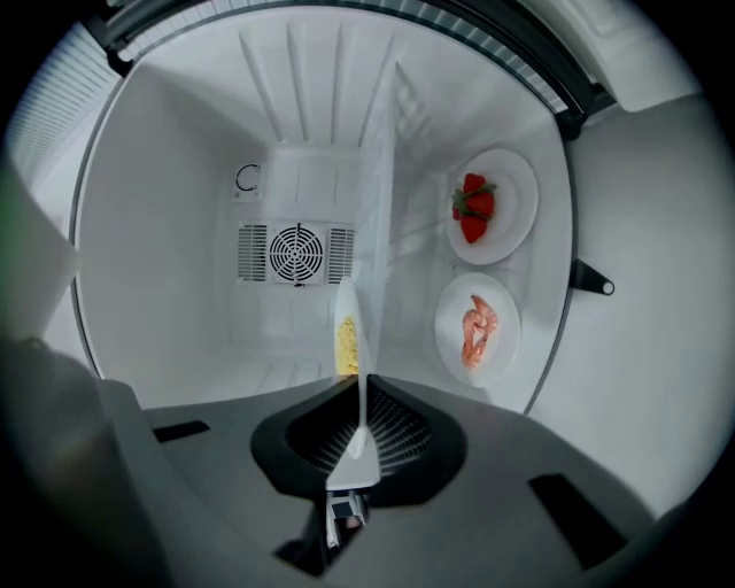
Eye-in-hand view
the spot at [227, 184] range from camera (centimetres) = 19.6
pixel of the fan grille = [299, 252]
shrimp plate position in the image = [477, 327]
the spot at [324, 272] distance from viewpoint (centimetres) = 26.4
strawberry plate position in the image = [492, 206]
